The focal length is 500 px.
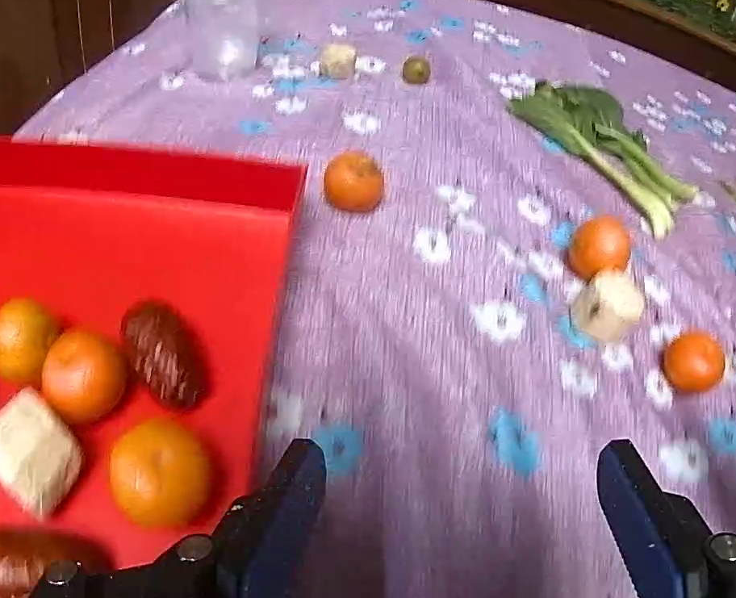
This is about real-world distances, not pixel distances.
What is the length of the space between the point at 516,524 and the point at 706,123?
0.55 m

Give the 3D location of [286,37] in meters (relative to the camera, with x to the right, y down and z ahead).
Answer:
(-0.086, -0.246, 0.422)

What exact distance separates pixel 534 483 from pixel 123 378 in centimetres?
16.2

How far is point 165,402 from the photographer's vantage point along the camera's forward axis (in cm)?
17.1

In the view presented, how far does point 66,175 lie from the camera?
0.772ft

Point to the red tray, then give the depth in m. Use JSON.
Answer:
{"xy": [60, 225], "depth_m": 0.227}

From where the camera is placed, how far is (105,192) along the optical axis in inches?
9.61

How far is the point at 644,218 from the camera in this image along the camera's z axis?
0.991 feet

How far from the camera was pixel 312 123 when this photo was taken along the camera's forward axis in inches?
12.75

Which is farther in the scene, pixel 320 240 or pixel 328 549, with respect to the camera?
pixel 320 240

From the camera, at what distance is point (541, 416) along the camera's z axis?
19.6 centimetres

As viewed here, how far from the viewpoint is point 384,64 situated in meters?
0.40

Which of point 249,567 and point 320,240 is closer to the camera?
point 249,567

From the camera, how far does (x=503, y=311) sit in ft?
0.77

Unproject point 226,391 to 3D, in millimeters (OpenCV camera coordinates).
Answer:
(-57, 36, 189)

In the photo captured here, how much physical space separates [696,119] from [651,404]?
45.2 cm

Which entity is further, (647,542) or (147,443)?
(147,443)

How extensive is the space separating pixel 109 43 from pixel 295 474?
1.55 m
